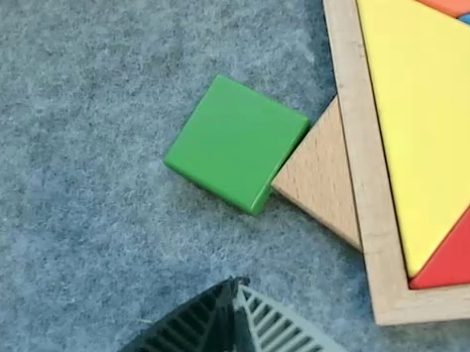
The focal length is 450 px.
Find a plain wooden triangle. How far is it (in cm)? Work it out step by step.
Location: (320, 176)
Opposite edges: (272, 185), (349, 173)
Span in pixels = sqrt((349 - 272)**2 + (185 - 173)**2) = 78 px
Actual span ~ 2.4 cm
Depth = focal length * actual span / span in pixels = 450 * 2.4 / 78 = 13.8 cm
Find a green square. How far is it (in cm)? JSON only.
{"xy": [238, 143], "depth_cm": 14.5}
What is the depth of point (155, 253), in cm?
15.8
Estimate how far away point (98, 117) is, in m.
0.17
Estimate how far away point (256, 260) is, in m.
0.15
